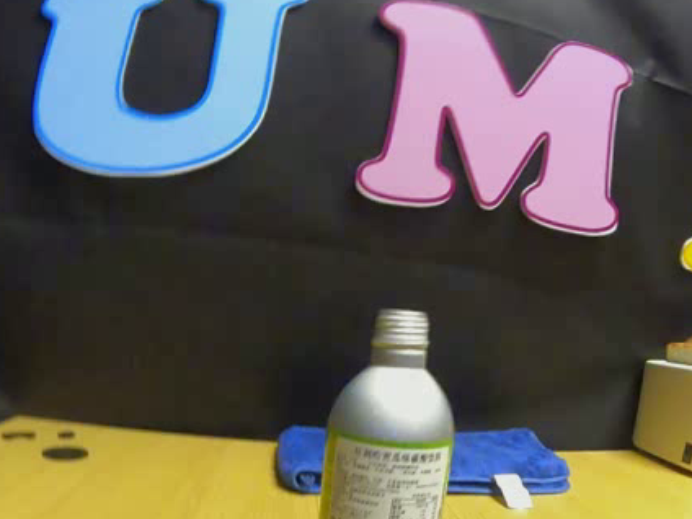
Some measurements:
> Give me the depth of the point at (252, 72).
Around 0.561 meters.
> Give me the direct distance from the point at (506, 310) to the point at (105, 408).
Around 0.516 meters.
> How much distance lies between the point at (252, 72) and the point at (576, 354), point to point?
Around 0.571 meters.
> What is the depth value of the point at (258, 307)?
Around 0.580 meters.
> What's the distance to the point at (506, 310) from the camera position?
Around 0.626 meters.
